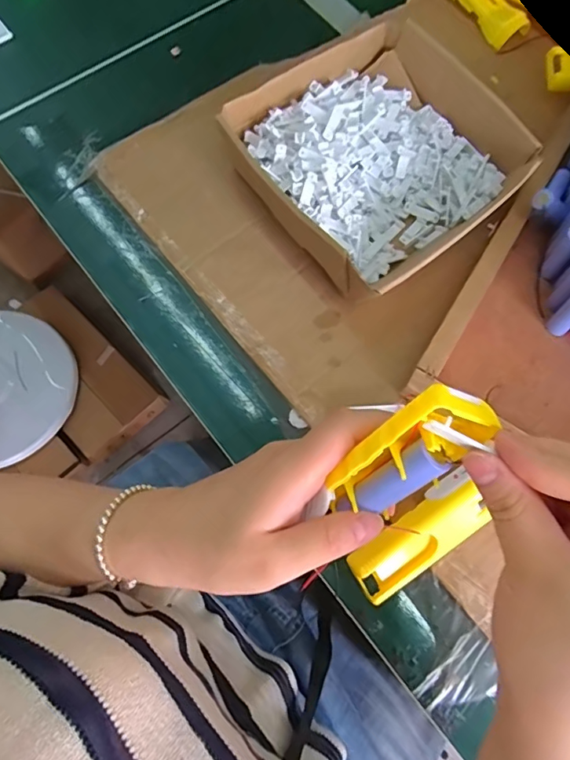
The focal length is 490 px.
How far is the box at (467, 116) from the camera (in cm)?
46.9
